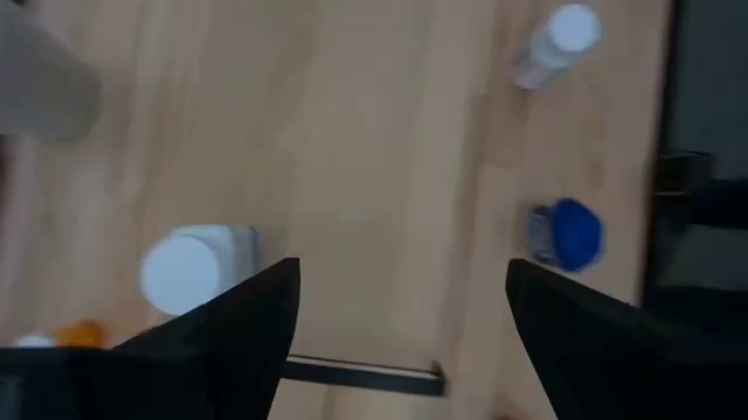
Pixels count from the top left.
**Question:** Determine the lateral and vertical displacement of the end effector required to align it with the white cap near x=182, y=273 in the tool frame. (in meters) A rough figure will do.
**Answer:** 0.10 meters left, 0.03 meters down

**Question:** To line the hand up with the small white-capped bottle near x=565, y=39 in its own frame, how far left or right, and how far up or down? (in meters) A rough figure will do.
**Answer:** 0.16 meters right, 0.09 meters up

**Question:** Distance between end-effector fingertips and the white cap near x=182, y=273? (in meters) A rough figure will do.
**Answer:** 0.13 meters

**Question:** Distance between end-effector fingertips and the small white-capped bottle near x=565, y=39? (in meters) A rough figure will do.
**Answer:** 0.33 meters

